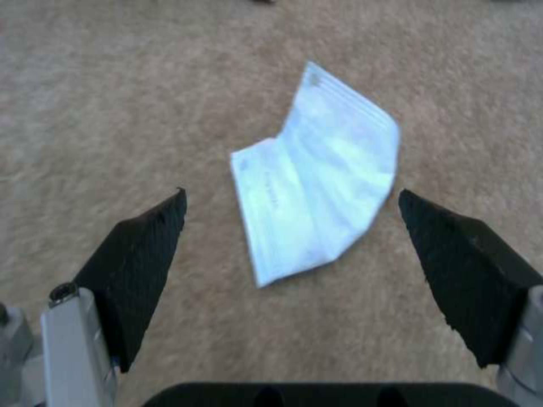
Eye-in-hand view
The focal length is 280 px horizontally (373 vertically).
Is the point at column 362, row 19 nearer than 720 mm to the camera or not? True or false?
True.
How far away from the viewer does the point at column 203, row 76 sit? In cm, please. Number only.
28.0
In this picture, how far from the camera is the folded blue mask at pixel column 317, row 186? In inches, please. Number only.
8.2
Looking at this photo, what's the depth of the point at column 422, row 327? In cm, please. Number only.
16.8
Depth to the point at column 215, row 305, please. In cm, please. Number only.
17.3
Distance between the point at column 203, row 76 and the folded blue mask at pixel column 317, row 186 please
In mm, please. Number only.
153
